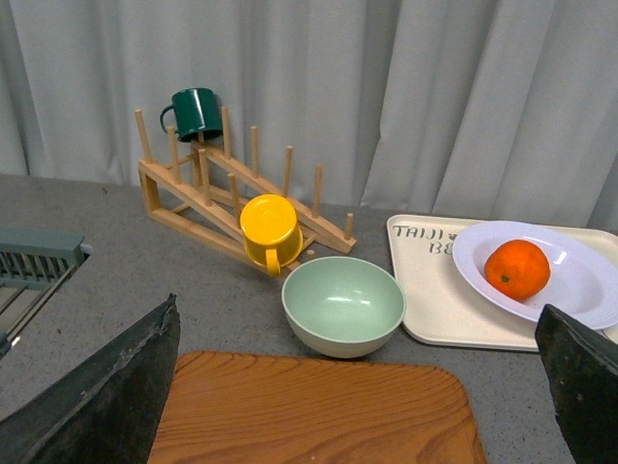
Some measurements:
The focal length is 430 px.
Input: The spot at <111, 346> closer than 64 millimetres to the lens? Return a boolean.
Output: false
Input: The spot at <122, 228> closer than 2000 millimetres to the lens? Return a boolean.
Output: true
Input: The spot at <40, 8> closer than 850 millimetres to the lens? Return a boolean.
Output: true
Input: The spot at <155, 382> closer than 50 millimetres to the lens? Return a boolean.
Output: false
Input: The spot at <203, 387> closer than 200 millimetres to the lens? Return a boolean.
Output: false
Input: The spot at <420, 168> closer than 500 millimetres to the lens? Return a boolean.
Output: false
